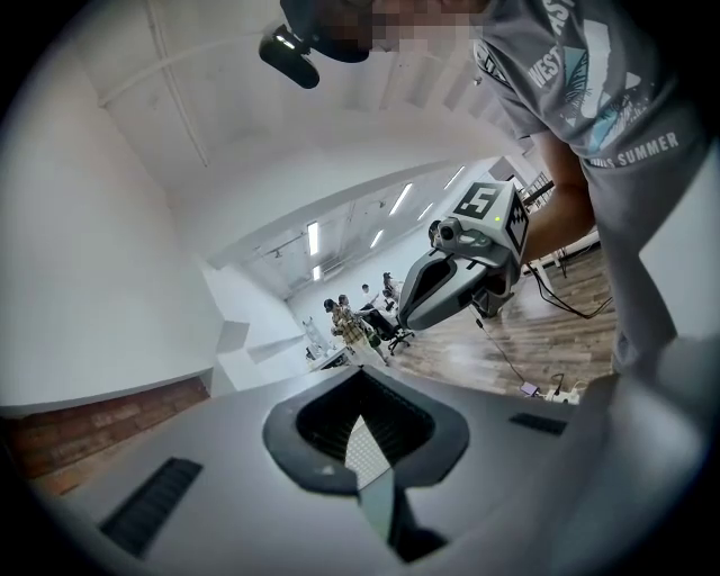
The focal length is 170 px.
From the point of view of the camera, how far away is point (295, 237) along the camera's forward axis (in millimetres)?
3153

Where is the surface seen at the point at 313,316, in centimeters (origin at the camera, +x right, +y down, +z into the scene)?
(-138.5, 87.3, 490.2)

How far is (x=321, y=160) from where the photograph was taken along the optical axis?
1401mm

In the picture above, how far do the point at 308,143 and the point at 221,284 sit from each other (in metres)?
1.590

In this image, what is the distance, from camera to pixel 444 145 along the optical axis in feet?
6.764

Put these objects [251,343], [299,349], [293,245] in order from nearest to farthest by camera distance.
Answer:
[251,343]
[293,245]
[299,349]

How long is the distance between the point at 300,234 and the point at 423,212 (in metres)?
4.473

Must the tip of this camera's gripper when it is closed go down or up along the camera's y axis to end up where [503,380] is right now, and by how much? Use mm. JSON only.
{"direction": "down", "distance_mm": 756}

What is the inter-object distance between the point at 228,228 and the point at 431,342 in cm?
310.8

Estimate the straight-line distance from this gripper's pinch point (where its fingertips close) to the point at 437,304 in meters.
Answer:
0.097

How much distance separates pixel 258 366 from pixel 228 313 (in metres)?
0.907

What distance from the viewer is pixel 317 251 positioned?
3991mm

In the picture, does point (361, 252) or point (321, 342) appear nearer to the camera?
point (321, 342)

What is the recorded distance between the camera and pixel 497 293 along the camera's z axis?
0.556 ft

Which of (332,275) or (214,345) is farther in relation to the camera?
(332,275)

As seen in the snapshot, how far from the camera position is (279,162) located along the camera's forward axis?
1.282 m

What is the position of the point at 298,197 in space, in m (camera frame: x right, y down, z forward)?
(-0.505, -0.742, 1.261)

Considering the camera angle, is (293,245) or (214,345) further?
(293,245)

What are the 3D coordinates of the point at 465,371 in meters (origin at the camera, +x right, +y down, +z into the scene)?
(1.139, 0.918, 1.563)

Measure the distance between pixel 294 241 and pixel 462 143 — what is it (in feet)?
12.515

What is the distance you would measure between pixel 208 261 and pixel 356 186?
137.9 cm

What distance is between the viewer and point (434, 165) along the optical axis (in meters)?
1.932

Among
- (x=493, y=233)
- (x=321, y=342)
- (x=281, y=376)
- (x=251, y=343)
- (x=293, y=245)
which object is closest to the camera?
(x=493, y=233)

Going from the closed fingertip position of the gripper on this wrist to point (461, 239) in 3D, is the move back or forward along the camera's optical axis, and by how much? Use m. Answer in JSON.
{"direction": "forward", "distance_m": 0.070}

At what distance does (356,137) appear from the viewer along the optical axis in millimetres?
1589

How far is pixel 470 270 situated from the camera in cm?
16.3

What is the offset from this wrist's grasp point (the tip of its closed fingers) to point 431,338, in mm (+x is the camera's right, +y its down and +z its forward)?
(1281, 866, 2764)
